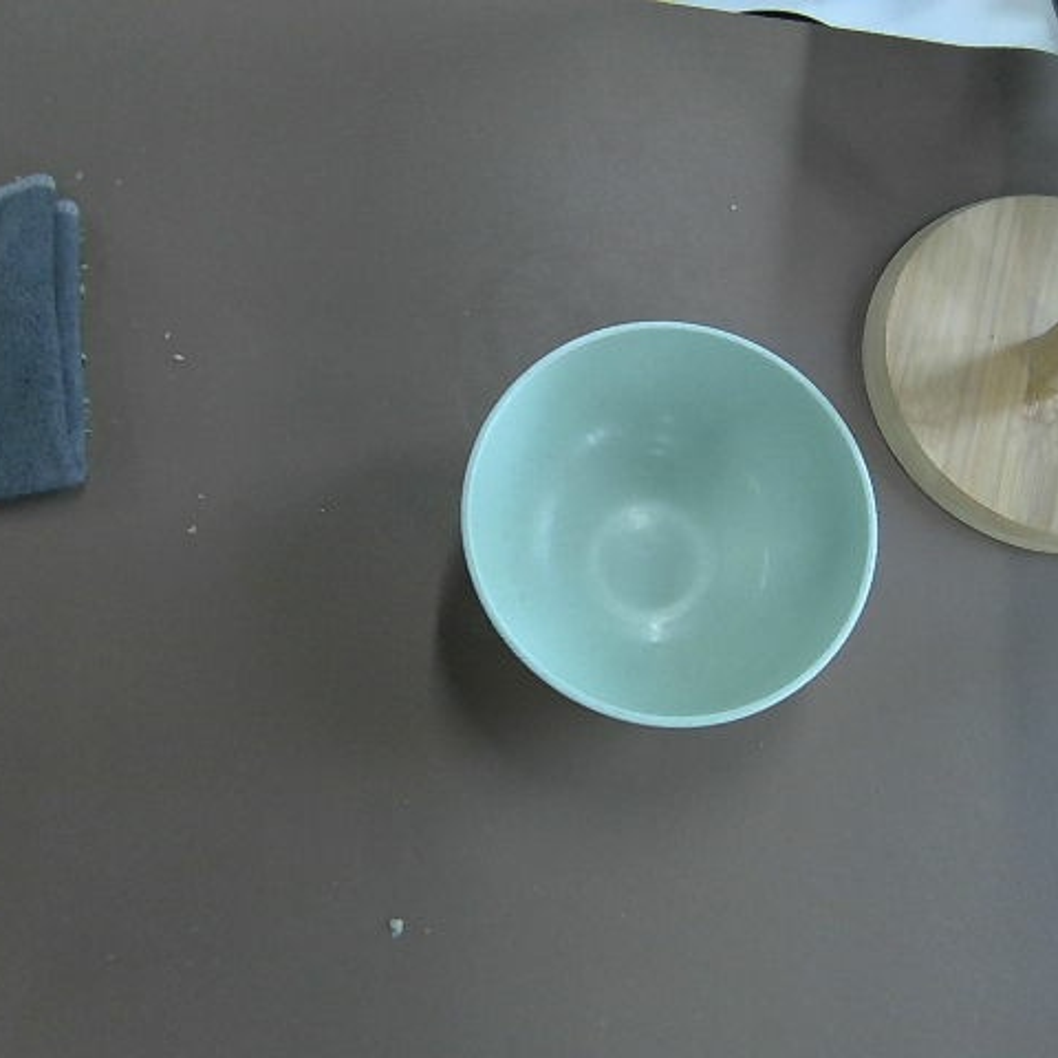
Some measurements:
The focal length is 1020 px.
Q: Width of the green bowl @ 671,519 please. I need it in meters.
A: About 0.133 meters, judging by the image.
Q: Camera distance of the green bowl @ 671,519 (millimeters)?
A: Its depth is about 371 millimeters.
